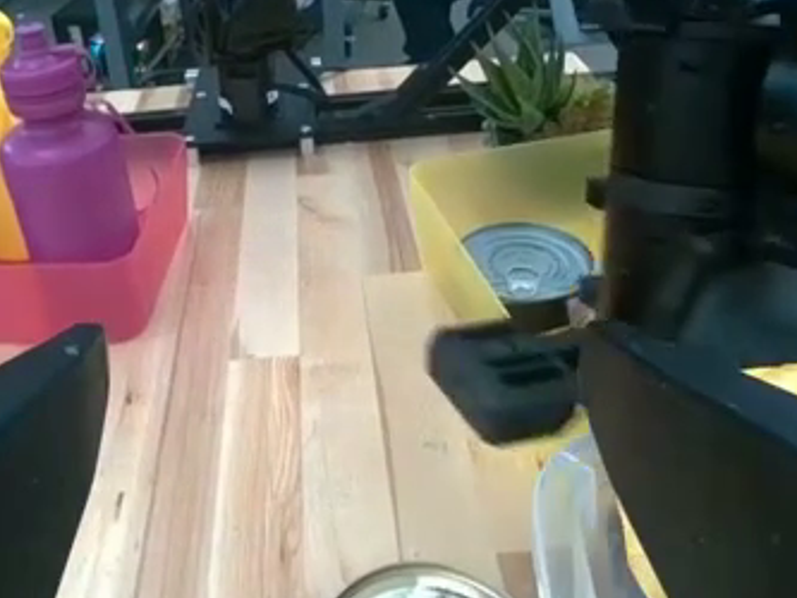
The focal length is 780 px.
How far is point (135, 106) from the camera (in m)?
0.85
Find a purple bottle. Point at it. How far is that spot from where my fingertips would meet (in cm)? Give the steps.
Where the fingertips would meet: pixel (359, 356), depth ≈ 11.0 cm
Purple bottle: pixel (61, 149), depth ≈ 44.7 cm
Ahead = object depth − fingertip depth = 44.7 − 11.0 = 33.7 cm
Right of the fingertips ≈ -14.1 cm
Down from the fingertips ≈ -6.0 cm
Total distance = √(ahead² + right² + down²) = √(33.7² + (-14.1)² + (-6.0)²) = 37.0 cm
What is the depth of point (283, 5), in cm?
63.0
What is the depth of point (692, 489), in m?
0.08
